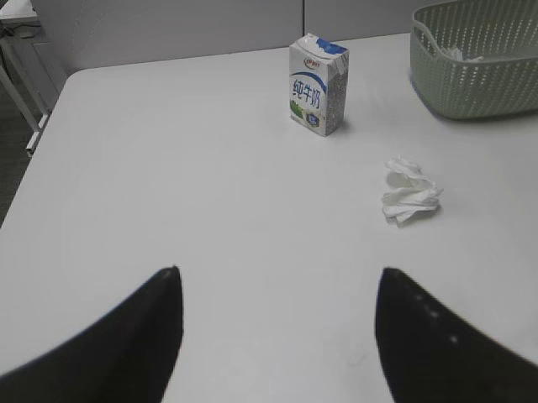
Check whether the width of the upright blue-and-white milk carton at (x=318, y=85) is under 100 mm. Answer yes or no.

Yes

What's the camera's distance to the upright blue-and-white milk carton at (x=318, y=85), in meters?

Measured from the camera, the upright blue-and-white milk carton at (x=318, y=85) is 0.467 m away.

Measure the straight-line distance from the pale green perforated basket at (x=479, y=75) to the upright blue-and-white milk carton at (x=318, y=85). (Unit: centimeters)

Between the pale green perforated basket at (x=479, y=75) and the upright blue-and-white milk carton at (x=318, y=85), the distance is 17.6 cm.

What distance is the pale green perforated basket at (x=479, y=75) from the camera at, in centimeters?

The distance from the camera to the pale green perforated basket at (x=479, y=75) is 45.9 cm.

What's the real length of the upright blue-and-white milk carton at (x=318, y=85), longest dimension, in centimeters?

At full length, the upright blue-and-white milk carton at (x=318, y=85) measures close to 10.9 cm.

